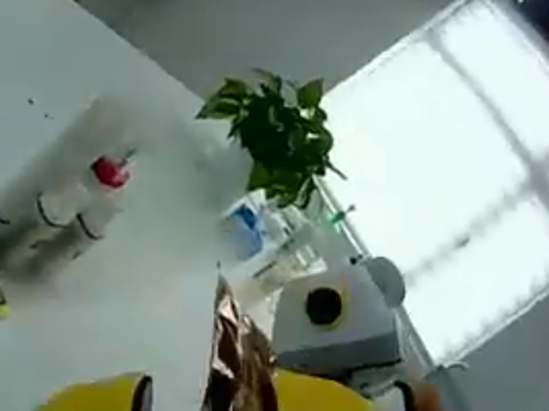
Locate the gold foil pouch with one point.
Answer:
(237, 397)

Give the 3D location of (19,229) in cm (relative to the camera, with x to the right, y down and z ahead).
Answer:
(-20.6, 2.2, 31.0)

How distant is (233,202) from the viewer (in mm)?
1161

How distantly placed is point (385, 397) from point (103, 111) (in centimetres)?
26.2

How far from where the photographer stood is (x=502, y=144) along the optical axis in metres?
2.274

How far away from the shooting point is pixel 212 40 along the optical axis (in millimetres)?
2726

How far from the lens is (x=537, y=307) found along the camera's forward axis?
2117mm

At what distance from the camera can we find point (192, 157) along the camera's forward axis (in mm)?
1092

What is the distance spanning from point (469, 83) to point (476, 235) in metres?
0.883

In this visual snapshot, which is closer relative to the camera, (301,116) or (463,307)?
(301,116)

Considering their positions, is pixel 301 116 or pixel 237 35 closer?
pixel 301 116

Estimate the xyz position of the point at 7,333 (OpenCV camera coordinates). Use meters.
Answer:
(-0.212, 0.110, 0.295)

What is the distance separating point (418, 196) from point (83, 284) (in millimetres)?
2213

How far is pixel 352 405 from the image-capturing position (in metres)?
0.093

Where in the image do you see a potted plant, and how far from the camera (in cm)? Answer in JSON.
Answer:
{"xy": [278, 128], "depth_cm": 101.1}

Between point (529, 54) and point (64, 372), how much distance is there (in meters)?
2.832

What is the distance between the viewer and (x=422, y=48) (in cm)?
245.4

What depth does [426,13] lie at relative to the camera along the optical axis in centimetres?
242.5

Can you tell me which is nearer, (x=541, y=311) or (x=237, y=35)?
(x=541, y=311)
